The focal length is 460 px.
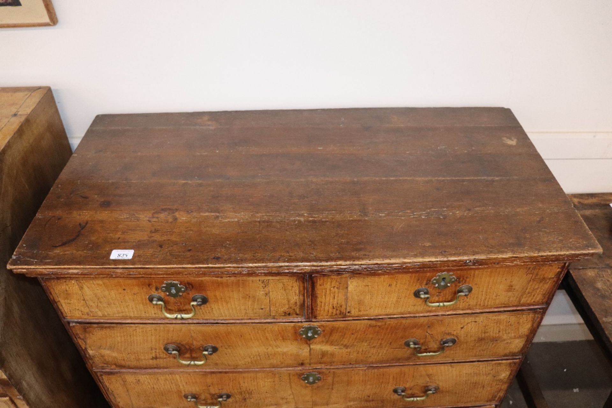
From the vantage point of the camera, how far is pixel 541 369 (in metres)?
2.10

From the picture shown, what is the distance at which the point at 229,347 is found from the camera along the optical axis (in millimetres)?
1257

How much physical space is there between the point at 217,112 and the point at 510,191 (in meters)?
0.92

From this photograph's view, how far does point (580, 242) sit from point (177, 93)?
123 cm

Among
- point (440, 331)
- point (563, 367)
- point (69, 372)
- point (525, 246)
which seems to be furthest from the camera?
point (563, 367)

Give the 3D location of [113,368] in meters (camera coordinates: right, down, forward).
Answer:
(-0.55, 0.47, 1.31)

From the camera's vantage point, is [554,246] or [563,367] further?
[563,367]

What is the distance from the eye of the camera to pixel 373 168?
1.27 meters

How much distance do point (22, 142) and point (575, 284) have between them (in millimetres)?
1665

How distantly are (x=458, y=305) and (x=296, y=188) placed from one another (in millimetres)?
520

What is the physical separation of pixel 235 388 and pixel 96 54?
1.11 meters

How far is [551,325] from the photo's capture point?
7.22 feet

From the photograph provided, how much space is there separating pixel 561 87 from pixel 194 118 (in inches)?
47.8

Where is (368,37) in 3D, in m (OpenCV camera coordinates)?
(0.19, -0.51, 1.40)

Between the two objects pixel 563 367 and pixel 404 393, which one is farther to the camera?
pixel 563 367

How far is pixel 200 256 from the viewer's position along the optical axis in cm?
102

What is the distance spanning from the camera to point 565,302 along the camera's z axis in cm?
211

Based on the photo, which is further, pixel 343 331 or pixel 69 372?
pixel 69 372

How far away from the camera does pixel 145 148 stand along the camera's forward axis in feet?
4.39

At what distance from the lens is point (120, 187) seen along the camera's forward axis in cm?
121

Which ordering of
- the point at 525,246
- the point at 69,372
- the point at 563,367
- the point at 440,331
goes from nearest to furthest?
the point at 525,246, the point at 440,331, the point at 69,372, the point at 563,367

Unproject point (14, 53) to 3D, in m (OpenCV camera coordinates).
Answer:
(-0.88, -0.46, 1.39)

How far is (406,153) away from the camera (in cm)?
132
